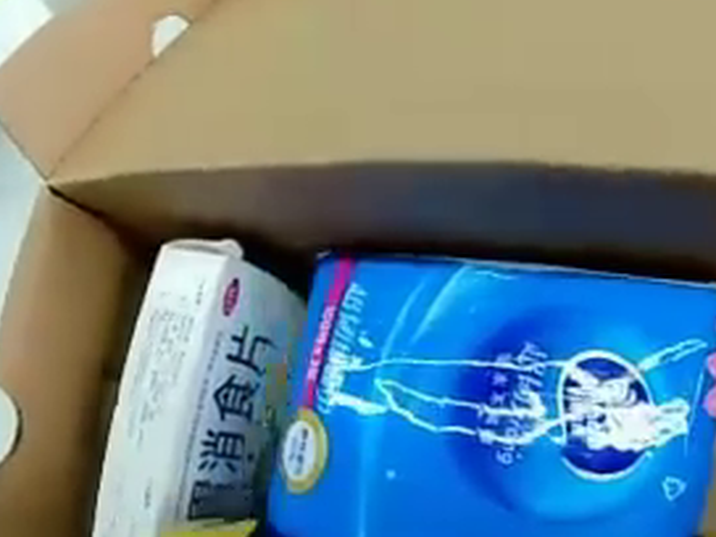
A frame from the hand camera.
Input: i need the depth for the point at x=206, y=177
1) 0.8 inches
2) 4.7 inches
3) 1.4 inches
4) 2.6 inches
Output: 2) 4.7 inches
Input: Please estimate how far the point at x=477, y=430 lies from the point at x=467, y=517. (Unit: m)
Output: 0.016 meters
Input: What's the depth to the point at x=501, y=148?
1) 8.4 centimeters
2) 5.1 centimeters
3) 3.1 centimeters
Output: 1) 8.4 centimeters
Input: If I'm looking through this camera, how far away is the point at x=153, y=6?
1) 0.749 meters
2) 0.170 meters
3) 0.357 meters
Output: 2) 0.170 meters
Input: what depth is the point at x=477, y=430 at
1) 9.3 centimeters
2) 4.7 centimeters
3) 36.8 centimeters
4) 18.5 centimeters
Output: 1) 9.3 centimeters
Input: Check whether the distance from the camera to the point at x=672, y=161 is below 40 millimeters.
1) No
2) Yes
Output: 1) No
